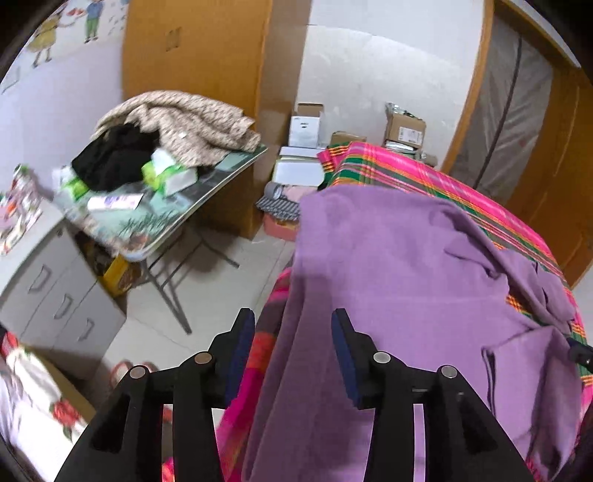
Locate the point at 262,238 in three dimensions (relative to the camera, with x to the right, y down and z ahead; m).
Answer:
(-0.174, -0.086, 1.236)

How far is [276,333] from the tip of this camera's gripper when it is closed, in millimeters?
40

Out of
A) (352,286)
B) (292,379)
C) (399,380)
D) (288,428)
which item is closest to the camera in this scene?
(399,380)

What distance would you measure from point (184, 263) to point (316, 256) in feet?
3.316

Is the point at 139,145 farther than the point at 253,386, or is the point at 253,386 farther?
the point at 139,145

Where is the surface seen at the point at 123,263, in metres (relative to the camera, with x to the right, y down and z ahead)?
(-0.726, 0.037, 0.771)

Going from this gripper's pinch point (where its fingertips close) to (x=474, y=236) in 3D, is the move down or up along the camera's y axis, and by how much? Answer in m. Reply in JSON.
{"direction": "up", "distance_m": 0.057}

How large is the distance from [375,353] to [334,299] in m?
0.090

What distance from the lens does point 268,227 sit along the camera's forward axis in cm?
121.5

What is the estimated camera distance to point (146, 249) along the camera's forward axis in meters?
0.353

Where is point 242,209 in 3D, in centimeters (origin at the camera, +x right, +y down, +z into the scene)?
(-25.4, -21.7, 107.6)

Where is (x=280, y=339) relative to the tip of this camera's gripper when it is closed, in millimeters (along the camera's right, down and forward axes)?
(-9, 22, 15)

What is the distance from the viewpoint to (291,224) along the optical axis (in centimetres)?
114.0

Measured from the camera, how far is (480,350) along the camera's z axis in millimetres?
147

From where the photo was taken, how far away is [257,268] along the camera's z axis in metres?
1.094

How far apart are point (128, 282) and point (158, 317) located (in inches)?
8.79

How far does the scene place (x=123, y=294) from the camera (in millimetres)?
845

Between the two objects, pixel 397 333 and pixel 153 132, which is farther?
pixel 153 132

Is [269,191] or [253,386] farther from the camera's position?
[269,191]

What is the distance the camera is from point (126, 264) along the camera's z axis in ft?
2.603

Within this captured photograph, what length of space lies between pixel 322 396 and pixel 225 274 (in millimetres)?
986

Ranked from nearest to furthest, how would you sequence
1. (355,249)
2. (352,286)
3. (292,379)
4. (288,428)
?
(288,428) < (292,379) < (352,286) < (355,249)

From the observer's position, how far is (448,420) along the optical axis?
0.042m

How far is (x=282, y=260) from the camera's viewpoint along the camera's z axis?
45.43 inches

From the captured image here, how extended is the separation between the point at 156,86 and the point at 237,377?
45.95 inches

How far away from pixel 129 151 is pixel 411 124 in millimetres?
1218

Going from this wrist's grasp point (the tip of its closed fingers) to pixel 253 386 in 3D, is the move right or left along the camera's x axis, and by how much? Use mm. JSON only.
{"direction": "left", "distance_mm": 27}
